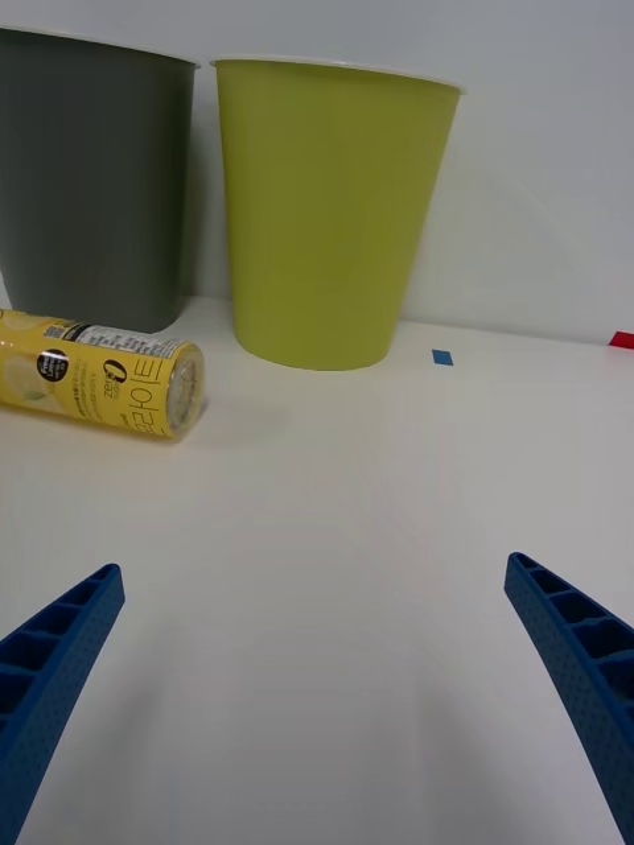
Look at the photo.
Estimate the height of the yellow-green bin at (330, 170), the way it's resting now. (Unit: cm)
22.3 centimeters
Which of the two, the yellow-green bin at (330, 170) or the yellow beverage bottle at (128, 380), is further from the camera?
the yellow-green bin
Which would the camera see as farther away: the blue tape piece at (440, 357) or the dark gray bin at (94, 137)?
the blue tape piece
